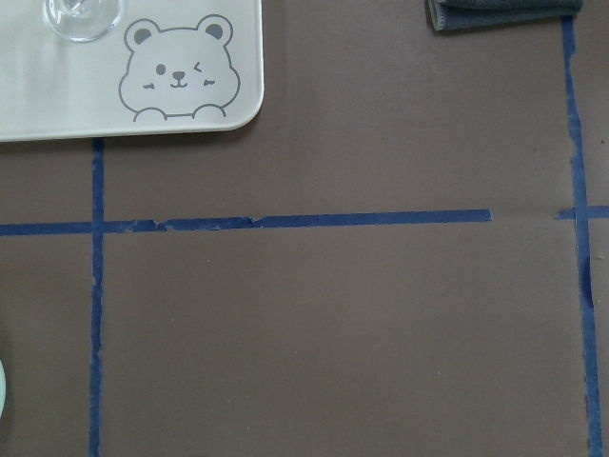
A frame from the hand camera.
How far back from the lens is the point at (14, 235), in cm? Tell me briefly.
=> Somewhere near 37.2 cm.
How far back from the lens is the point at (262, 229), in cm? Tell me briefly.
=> Somewhere near 36.4 cm.
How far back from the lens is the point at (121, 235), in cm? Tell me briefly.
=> Somewhere near 36.8 cm.
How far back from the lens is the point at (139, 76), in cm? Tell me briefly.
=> Somewhere near 37.7 cm.
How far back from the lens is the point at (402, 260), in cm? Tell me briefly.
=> Somewhere near 35.8 cm.
